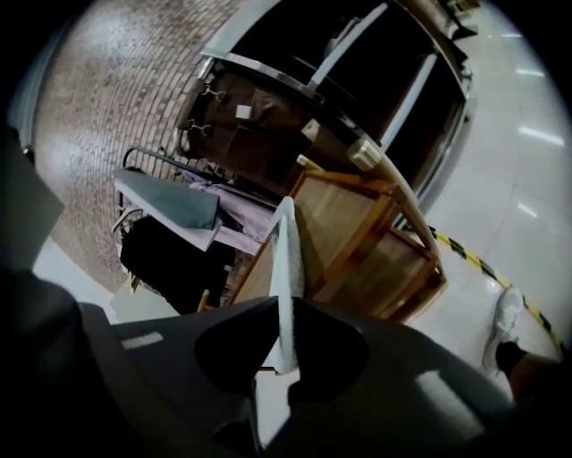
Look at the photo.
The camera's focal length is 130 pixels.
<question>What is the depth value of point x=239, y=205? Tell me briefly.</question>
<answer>Point x=239, y=205 lies at roughly 46.6 cm from the camera.</answer>
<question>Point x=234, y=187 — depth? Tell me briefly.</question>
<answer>The image puts point x=234, y=187 at a depth of 52.7 cm.</answer>
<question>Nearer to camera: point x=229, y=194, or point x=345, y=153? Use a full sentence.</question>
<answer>Looking at point x=229, y=194 and point x=345, y=153, what sits nearer the lens is point x=345, y=153.</answer>
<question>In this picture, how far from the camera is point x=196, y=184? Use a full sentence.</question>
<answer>Seen from the camera, point x=196, y=184 lies at a depth of 45.6 cm.</answer>
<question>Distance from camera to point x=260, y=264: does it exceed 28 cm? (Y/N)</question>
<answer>Y</answer>
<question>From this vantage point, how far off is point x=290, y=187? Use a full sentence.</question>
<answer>From where the picture was taken, point x=290, y=187 is about 43.0 cm away.</answer>
